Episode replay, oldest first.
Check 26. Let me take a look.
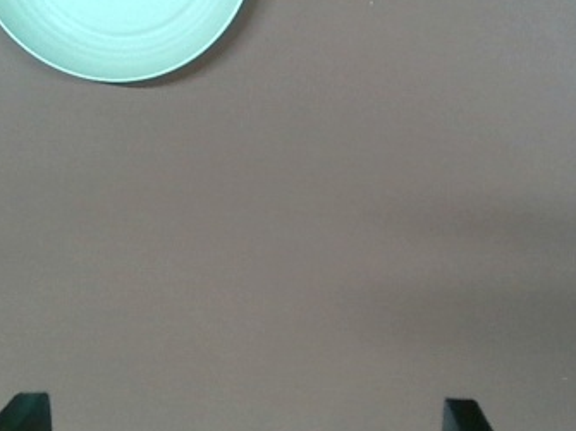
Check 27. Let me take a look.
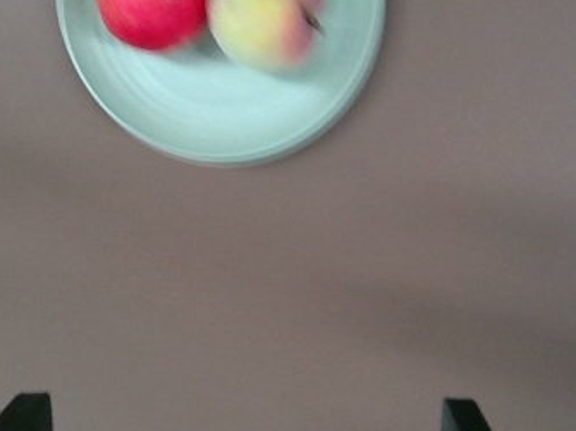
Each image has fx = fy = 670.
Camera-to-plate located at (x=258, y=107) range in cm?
48.3
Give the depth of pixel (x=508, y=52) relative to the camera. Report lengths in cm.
45.9
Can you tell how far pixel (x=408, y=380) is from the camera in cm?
52.8
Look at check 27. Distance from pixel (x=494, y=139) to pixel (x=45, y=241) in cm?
35.5
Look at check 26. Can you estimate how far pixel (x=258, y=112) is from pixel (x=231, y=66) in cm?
4.5
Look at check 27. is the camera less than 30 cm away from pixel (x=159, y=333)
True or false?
False
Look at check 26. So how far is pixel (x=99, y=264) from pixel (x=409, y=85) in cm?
31.2
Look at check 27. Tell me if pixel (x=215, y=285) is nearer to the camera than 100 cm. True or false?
True
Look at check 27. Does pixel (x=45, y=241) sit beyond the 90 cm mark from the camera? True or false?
False
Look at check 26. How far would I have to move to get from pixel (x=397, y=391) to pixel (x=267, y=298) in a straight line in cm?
14.8
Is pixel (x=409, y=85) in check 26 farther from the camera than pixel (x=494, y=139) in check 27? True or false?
True
